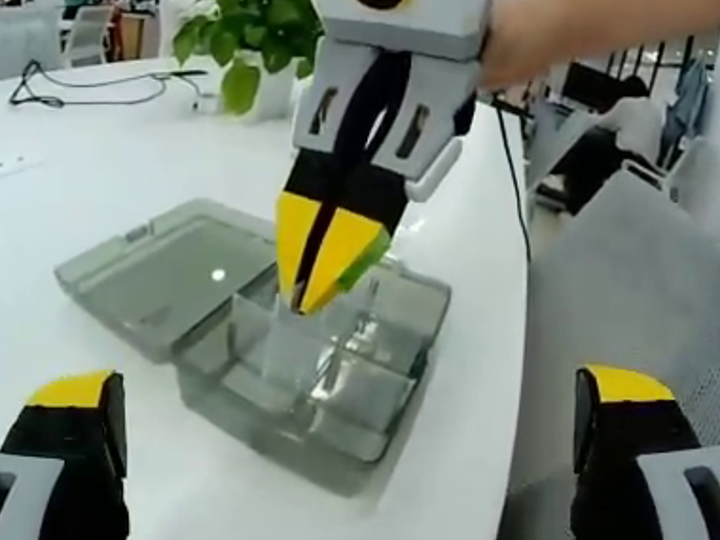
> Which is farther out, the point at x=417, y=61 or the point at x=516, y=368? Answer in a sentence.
Of the point at x=417, y=61 and the point at x=516, y=368, the one sitting further away is the point at x=516, y=368.
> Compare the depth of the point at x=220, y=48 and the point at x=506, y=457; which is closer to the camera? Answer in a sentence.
Depth-wise, of the point at x=220, y=48 and the point at x=506, y=457, the nearer is the point at x=506, y=457.
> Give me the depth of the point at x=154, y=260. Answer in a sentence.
Judging by eye, the point at x=154, y=260 is 26.8 cm from the camera.
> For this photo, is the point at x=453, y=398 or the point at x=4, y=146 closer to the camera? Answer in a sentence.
In the depth comparison of the point at x=453, y=398 and the point at x=4, y=146, the closer one is the point at x=453, y=398.
